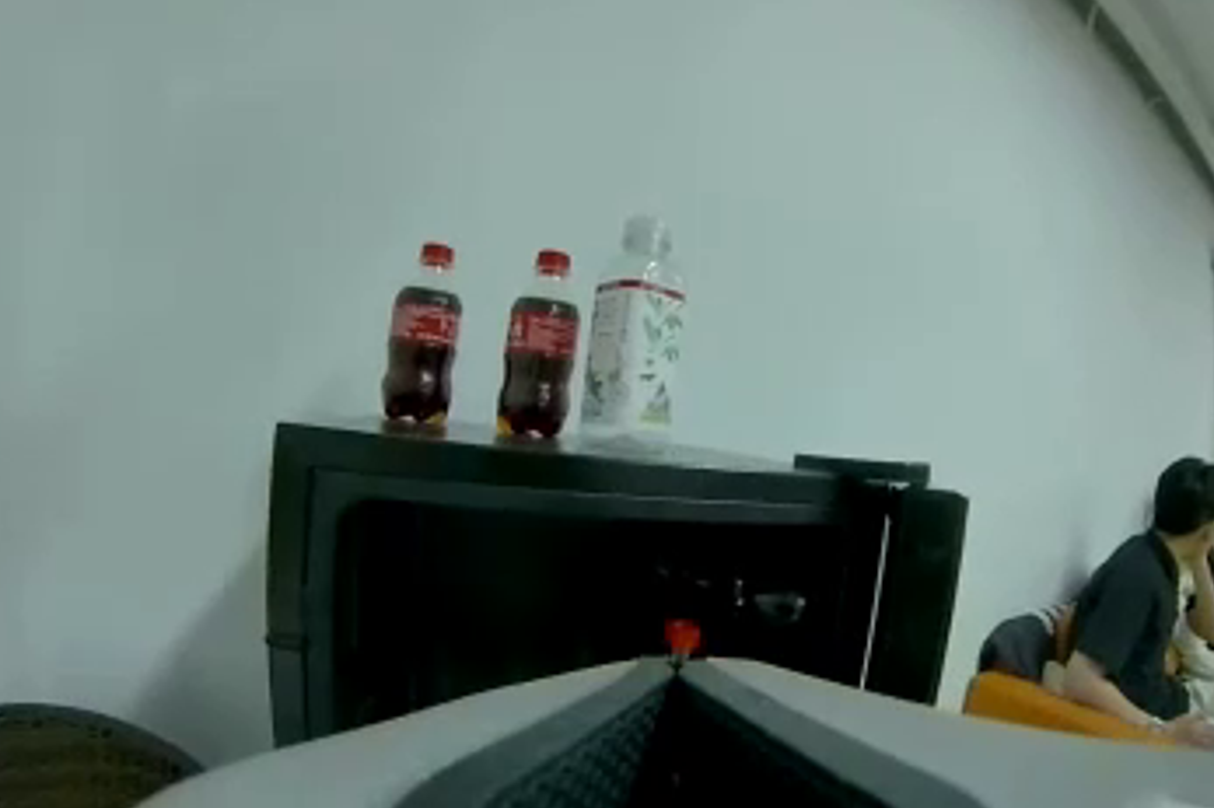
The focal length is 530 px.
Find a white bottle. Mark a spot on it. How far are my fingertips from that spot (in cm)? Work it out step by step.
Where the fingertips would meet: pixel (709, 651), depth ≈ 11.0 cm
White bottle: pixel (638, 327), depth ≈ 38.0 cm
Forward = object depth − fingertip depth = 38.0 − 11.0 = 27.0 cm
Right of the fingertips ≈ -3.4 cm
Down from the fingertips ≈ -11.3 cm
Total distance = √(forward² + right² + down²) = √(27.0² + (-3.4)² + (-11.3)²) = 29.5 cm
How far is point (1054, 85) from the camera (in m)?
1.290
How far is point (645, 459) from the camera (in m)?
0.310
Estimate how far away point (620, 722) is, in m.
0.086
